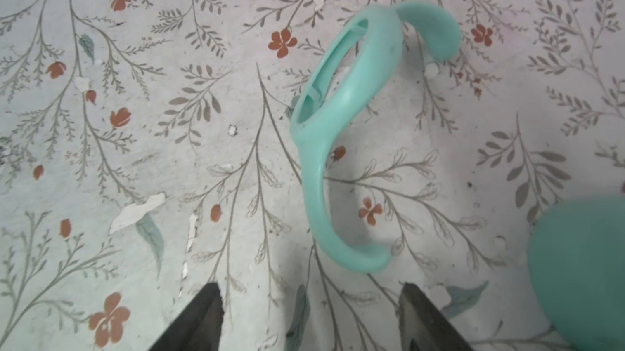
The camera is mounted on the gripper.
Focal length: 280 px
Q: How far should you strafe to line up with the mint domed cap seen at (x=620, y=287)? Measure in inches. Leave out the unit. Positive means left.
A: -4.3
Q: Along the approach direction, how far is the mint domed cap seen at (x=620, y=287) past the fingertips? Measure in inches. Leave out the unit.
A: 0.2
